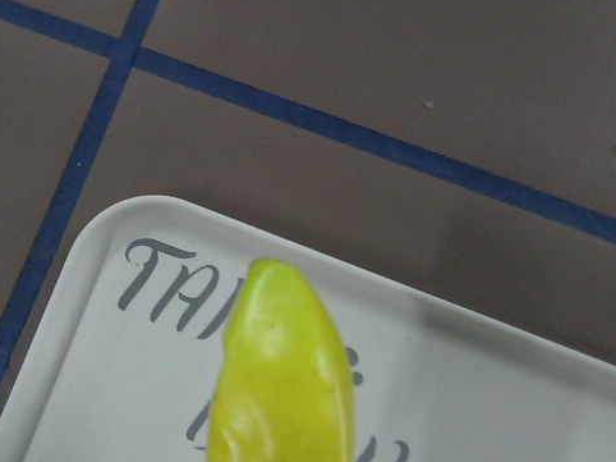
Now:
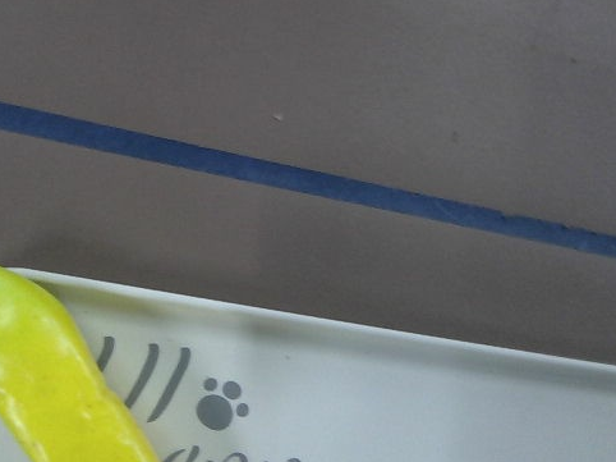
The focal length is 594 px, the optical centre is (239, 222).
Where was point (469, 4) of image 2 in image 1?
out of view
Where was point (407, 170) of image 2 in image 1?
[556, 174]
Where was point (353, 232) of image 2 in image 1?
[489, 225]
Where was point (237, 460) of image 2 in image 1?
hidden
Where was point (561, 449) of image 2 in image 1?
out of view
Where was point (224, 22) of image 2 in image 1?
[390, 12]
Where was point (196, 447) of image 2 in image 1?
hidden
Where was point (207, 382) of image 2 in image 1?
hidden
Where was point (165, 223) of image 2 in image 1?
[306, 186]
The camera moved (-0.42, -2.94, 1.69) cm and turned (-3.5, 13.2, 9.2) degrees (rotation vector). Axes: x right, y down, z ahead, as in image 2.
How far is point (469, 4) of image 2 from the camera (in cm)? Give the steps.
In image 1: out of view, so can't triangulate
Estimated depth: about 26.0 cm
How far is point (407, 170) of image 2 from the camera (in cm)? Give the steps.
In image 1: (556, 174)
Lens distortion: small
With the camera's turn undone = (556, 174) rotated by (3.5, -13.2, -9.2) degrees = (386, 107)
Disparity in y = 107 - 170 = -63 px
Pixels from centre = 107 - 222 = -115 px
Depth = (focal length * move down - pixels from centre * move ahead) / disparity = (594 * (-2.94) - (-115) * 1.69) / (-63) = (-1746.36 - (-194.35)) / (-63) = -1552.01 / (-63) = 24.6 cm
